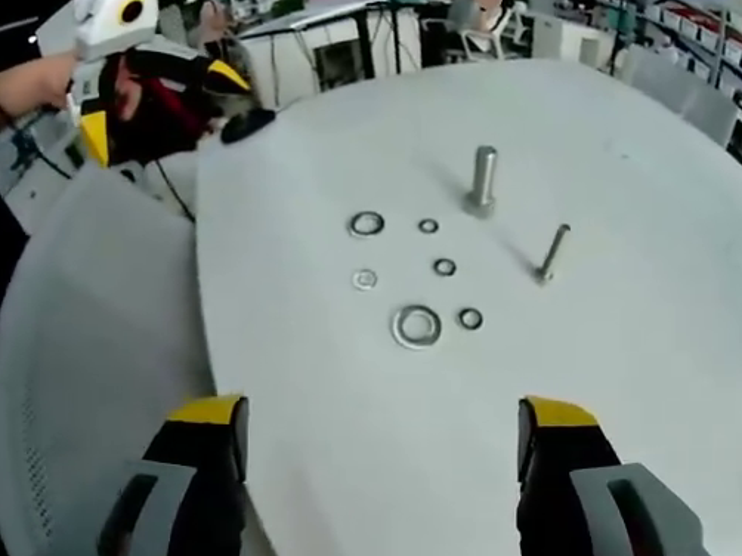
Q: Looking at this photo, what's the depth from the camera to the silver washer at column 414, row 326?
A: 22.3 cm
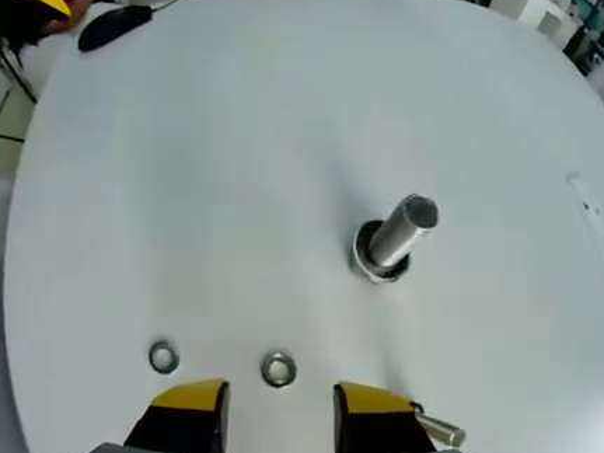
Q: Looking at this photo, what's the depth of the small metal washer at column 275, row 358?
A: 15.8 cm
